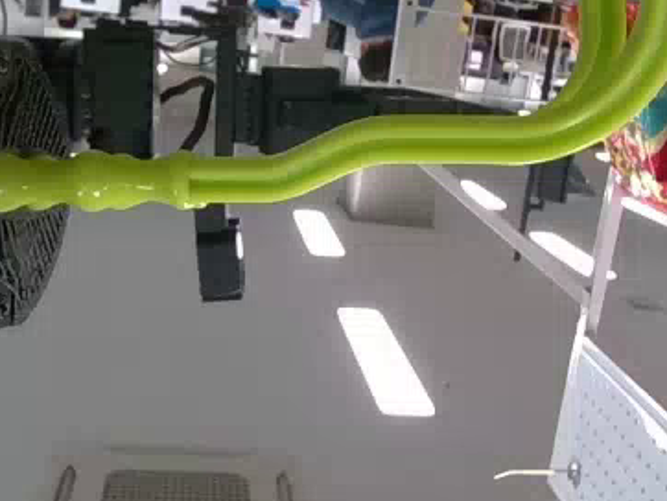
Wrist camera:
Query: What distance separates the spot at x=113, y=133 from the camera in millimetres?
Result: 458
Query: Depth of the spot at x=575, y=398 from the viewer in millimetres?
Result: 803
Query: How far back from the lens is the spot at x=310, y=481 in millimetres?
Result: 2596
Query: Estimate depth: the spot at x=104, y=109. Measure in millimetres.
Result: 451
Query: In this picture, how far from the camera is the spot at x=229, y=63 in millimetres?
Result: 436
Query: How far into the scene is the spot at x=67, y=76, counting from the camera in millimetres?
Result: 433
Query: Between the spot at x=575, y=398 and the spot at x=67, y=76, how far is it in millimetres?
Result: 623
